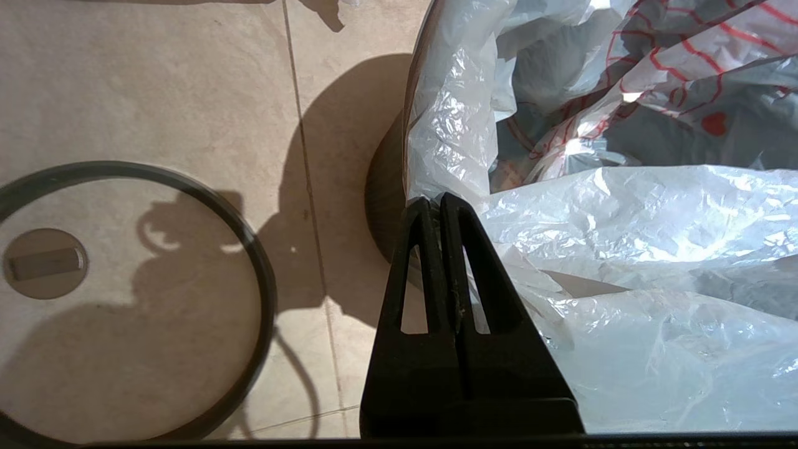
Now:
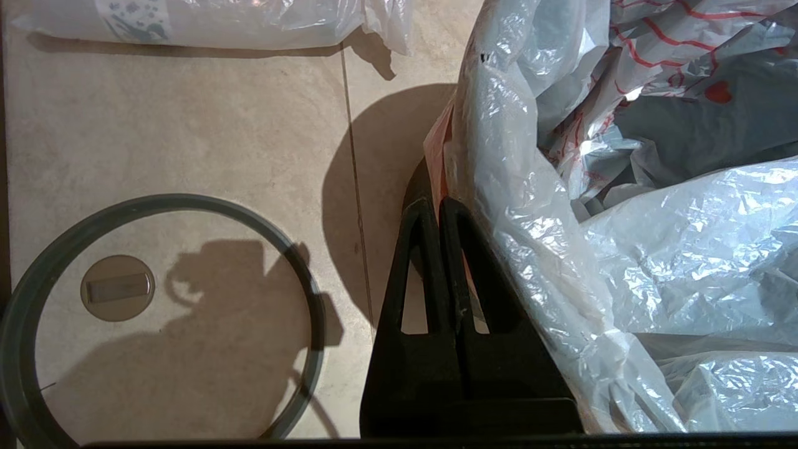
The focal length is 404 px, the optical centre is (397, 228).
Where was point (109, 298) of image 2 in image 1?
[36, 275]
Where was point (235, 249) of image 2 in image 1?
[176, 218]
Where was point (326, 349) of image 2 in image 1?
[278, 318]
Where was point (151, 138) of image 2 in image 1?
[68, 98]
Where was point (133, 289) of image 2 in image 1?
[63, 265]
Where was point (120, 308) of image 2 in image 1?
[50, 285]
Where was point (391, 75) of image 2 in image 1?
[339, 25]
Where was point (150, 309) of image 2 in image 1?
[85, 285]
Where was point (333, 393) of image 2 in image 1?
[287, 361]
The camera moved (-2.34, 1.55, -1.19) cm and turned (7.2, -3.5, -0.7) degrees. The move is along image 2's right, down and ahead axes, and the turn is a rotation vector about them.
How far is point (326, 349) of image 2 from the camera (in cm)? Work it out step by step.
Same point in image 1: (278, 318)
Lens distortion: small
Without the rotation = (278, 318) rotated by (-7.2, 3.5, 0.7) degrees = (299, 370)
Parallax in x = 299 - 326 = -27 px
Pixels from centre = 299 - 397 = -98 px
Depth = (focal length × move right - pixels from centre × move ahead) / parallax = (404 × (-2.34) - (-98) × (-1.19)) / (-27) = (-945.36 - 116.62) / (-27) = -1061.98 / (-27) = 39.3 cm
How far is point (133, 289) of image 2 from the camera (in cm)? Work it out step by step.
Same point in image 1: (63, 265)
Lens distortion: small
Without the rotation = (63, 265) rotated by (-7.2, 3.5, 0.7) degrees = (96, 310)
Parallax in x = 96 - 133 = -37 px
Pixels from centre = 96 - 397 = -301 px
Depth = (focal length × move right - pixels from centre × move ahead) / parallax = (404 × (-2.34) - (-301) × (-1.19)) / (-37) = (-945.36 - 358.19) / (-37) = -1303.55 / (-37) = 35.2 cm
